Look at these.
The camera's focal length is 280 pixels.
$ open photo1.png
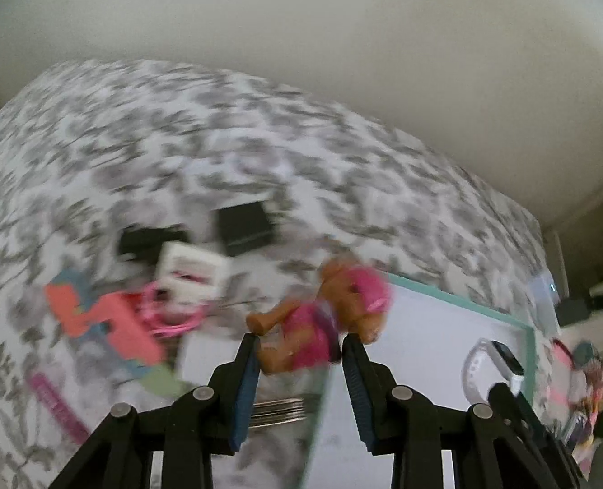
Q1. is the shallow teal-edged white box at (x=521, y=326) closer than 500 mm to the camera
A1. yes

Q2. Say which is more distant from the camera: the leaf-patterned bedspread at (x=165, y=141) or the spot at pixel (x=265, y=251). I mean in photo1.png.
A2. the leaf-patterned bedspread at (x=165, y=141)

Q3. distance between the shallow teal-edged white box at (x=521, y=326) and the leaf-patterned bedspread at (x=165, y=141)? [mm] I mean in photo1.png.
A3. 526 mm

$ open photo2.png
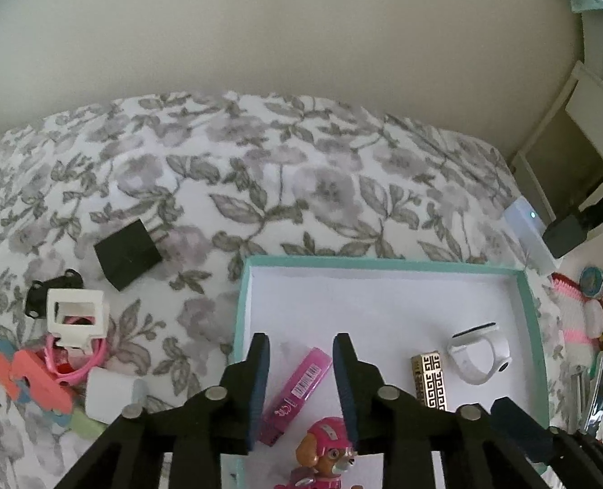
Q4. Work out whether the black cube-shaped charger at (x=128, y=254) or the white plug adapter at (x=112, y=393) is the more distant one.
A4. the black cube-shaped charger

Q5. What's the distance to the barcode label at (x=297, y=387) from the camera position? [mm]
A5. 172 mm

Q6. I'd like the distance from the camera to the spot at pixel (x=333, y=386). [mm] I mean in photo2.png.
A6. 184 mm

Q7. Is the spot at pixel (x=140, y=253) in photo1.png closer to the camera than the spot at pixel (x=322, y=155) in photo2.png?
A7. yes

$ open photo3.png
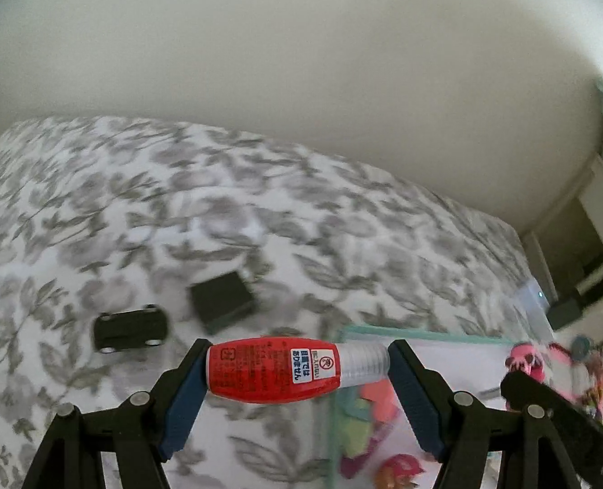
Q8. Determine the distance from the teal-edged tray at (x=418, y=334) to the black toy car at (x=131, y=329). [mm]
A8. 262 mm

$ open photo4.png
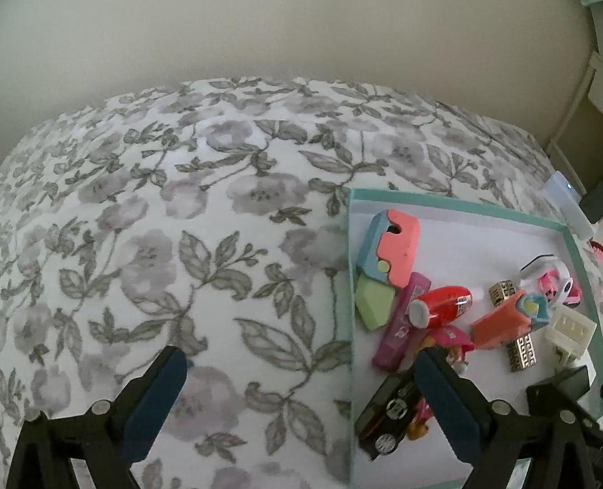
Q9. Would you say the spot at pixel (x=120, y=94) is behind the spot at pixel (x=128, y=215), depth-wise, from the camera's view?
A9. yes

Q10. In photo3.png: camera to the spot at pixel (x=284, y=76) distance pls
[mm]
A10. 385 mm

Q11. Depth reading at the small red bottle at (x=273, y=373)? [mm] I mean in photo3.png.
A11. 94 mm

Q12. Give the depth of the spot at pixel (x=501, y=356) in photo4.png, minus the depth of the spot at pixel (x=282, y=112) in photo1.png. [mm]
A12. -205 mm

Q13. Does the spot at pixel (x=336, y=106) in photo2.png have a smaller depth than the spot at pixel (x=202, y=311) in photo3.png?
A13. no

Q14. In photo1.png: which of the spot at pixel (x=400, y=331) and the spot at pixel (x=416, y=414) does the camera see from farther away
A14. the spot at pixel (x=400, y=331)

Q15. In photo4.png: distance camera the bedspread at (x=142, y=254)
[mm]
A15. 223 mm

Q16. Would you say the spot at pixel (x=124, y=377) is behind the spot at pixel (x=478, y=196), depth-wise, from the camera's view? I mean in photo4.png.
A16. no

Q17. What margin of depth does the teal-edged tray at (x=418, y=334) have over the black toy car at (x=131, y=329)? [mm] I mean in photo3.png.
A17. 55 mm

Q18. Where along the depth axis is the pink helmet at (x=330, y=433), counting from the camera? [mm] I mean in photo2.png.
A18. 138 mm

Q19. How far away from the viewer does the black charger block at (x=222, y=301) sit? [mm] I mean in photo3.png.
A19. 222 mm

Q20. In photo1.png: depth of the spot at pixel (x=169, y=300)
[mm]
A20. 201 mm

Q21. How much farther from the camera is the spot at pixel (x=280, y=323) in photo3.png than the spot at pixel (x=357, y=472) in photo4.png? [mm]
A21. 117 mm

